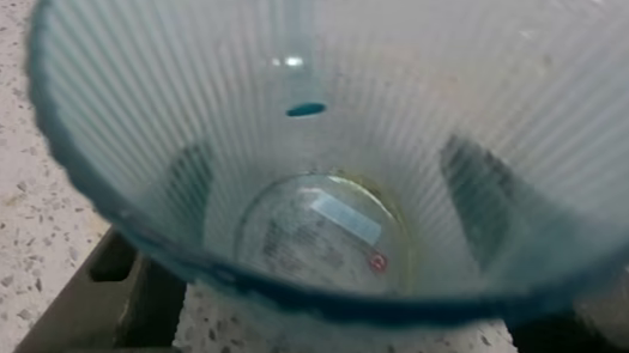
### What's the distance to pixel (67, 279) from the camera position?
Close to 13.4 centimeters.

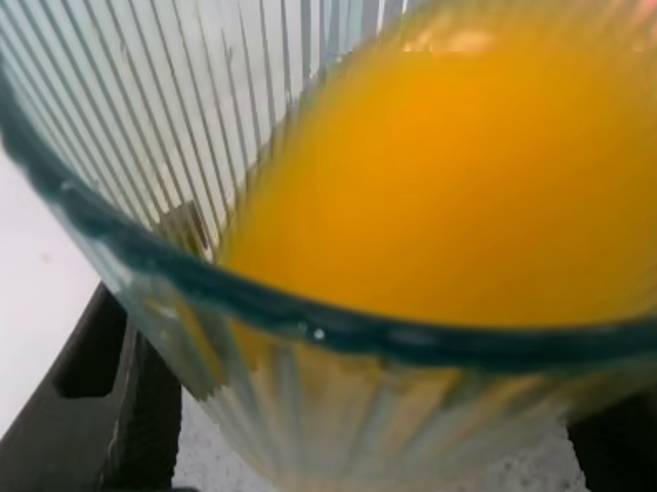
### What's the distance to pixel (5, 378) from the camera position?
Close to 33.4 centimeters.

